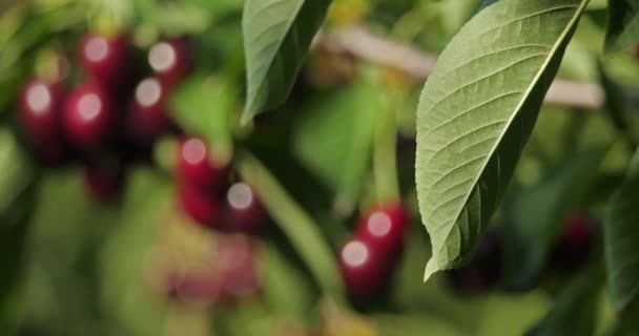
<question>Work out how far the cherry stem at (386, 154) is from the camera's viewpoint. Report lengths in cm.</question>
<answer>56.3</answer>
<question>Work out how far the cherry cluster at (103, 109) is from the camera's viewpoint. Report lengths in cm.</question>
<answer>57.0</answer>
<question>Work out how far the dark red cherry at (42, 118) is from the camera's viewpoint. Report lengths in cm.</question>
<answer>56.9</answer>
<question>Work out how far the cherry tree twig is from the camera's viewpoint. Report lengths in cm.</question>
<answer>54.0</answer>
<question>Work out how far the spot at pixel (199, 237) is from the camera's viewpoint. Report lengths in cm.</question>
<answer>68.9</answer>
<question>Work out how far the green leaf at (294, 225) is from the camera's viewpoint. Report lengths in cm.</question>
<answer>54.7</answer>
